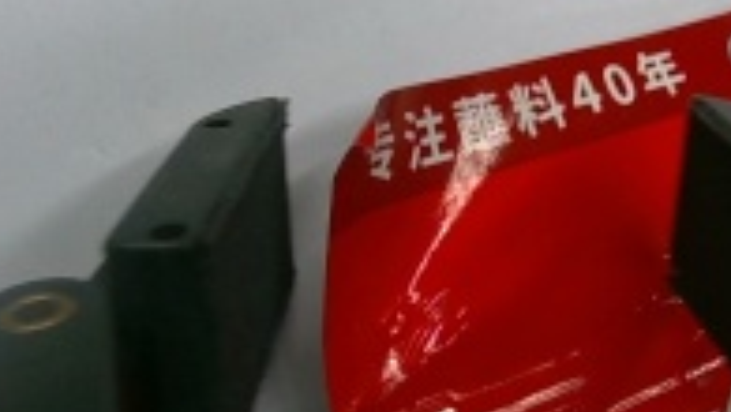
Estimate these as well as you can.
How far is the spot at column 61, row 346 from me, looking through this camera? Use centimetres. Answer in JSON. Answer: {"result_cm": 6.8}
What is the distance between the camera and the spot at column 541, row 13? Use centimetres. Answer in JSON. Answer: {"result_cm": 12.3}
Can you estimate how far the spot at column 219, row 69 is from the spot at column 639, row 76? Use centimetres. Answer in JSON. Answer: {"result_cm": 5.9}
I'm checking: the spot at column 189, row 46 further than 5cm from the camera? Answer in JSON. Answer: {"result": true}
